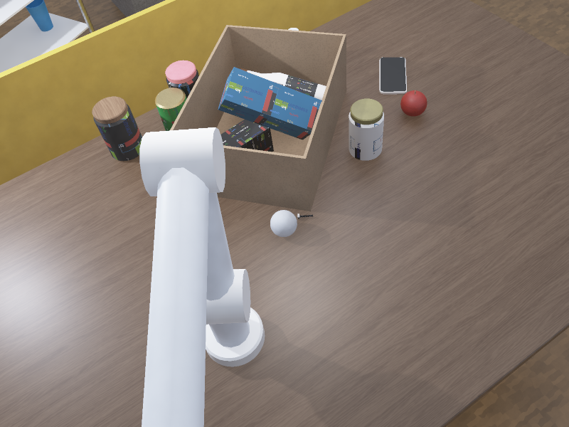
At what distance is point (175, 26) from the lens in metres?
1.595

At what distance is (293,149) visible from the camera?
130.6cm

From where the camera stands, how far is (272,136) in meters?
1.339

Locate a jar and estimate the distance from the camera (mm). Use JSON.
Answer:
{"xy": [118, 128], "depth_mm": 1253}

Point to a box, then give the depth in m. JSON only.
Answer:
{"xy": [269, 104], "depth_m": 1.117}

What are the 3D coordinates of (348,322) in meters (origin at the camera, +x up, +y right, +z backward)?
(-0.204, 0.121, -1.030)

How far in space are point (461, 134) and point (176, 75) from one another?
2.286 ft

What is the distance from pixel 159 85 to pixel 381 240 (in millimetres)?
932

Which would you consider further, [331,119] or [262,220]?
[331,119]

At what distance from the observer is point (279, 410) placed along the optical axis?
94.3 centimetres

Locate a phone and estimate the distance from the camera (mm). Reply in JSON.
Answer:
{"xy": [392, 75], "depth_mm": 1423}

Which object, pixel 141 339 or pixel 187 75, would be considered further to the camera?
pixel 187 75

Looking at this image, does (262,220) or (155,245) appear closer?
(155,245)

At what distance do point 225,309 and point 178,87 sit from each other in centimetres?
67.2

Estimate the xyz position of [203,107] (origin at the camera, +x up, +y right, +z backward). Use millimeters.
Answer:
(248, -190, -1276)

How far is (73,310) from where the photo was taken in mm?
1102

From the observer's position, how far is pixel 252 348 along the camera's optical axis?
98.0 cm

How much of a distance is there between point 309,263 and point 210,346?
0.263 metres

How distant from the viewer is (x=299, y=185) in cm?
113.1

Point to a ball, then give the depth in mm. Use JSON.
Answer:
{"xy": [283, 223], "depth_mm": 1118}

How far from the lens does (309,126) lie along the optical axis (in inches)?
44.79
